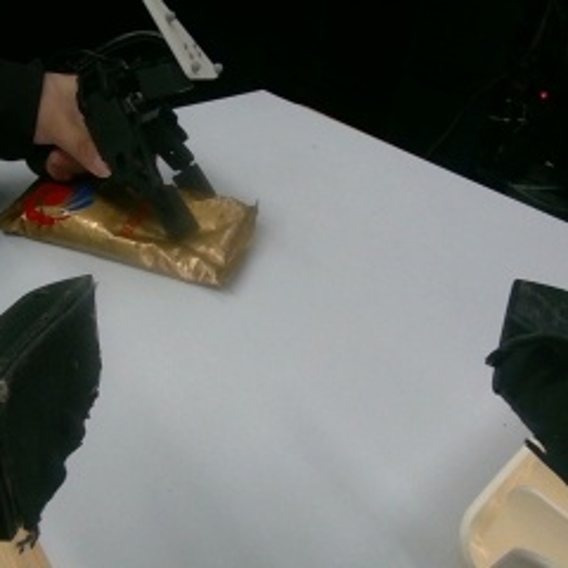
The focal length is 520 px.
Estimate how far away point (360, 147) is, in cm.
58.9
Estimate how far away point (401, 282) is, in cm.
38.9
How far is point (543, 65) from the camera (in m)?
1.71
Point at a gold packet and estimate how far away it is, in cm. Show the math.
Position in the image: (67, 216)
Edges: (24, 193), (245, 248)
Size in pixels = √((245 − 24)² + (248 − 193)²) = 228 px
Physical size ≈ 18.5 cm
Distance = focal length × physical size ÷ size in pixels = 520 × 18.5 ÷ 228 = 42.2 cm
